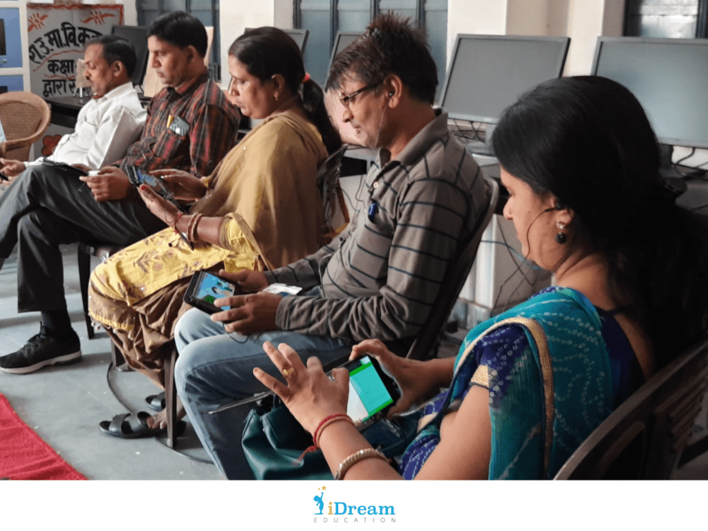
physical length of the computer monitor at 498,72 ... 44 cm
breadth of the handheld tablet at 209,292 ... 9 cm
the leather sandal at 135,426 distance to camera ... 309 cm
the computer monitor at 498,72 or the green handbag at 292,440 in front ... the green handbag
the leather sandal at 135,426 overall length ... 23 cm
